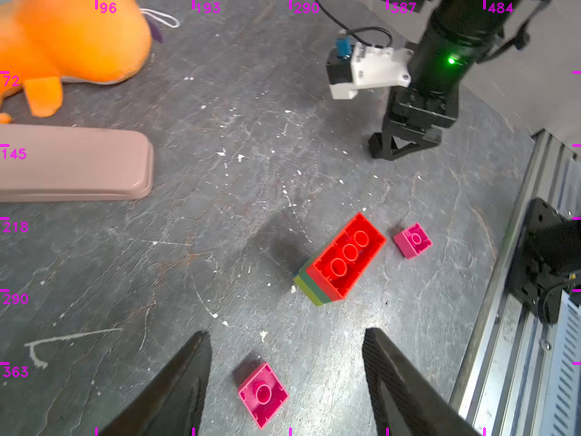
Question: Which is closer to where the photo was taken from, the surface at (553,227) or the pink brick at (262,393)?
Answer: the pink brick at (262,393)

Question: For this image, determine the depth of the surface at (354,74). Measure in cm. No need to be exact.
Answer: roughly 27cm

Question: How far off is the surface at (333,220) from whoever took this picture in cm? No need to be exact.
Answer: roughly 31cm

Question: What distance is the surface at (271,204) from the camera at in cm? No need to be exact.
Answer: roughly 30cm

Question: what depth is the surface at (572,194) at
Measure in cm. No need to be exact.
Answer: roughly 46cm

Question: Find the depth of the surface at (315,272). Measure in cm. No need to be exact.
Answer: roughly 18cm

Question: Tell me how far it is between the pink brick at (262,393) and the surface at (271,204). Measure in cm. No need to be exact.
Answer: roughly 18cm

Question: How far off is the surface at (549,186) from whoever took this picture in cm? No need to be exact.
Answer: roughly 45cm

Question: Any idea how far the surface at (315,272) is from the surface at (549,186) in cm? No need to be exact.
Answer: roughly 54cm

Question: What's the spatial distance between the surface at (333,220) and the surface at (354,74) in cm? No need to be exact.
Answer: roughly 16cm

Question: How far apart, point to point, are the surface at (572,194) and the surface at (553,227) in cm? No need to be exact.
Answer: roughly 19cm

